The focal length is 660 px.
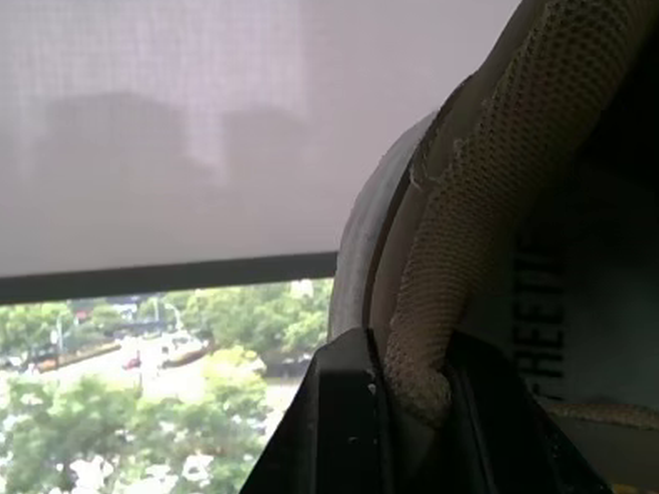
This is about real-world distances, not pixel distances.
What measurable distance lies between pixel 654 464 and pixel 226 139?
16.98 inches

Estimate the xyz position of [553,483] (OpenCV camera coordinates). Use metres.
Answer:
(0.023, 0.024, 0.065)

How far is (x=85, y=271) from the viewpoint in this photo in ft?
1.570

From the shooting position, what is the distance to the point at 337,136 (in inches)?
19.75

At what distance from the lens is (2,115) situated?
457mm

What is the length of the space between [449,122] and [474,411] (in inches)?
1.31

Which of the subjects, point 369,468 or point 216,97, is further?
point 216,97

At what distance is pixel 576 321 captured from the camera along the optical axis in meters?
0.115

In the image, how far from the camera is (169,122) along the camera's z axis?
0.478 m

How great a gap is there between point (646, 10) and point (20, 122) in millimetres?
463

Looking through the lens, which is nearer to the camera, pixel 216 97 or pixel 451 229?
pixel 451 229

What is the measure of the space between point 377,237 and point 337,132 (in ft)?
1.365

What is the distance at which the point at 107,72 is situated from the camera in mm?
465

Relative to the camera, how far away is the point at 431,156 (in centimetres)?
7.8

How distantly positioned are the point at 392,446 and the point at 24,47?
46.1cm

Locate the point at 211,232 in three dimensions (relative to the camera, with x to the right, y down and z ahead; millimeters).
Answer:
(-88, -10, 494)

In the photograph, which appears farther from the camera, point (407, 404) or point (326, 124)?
point (326, 124)

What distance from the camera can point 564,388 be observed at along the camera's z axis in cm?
11.1

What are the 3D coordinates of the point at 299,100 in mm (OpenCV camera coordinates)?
(-22, -107, 493)

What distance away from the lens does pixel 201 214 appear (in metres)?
0.490

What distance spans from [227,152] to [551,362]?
1.316 ft
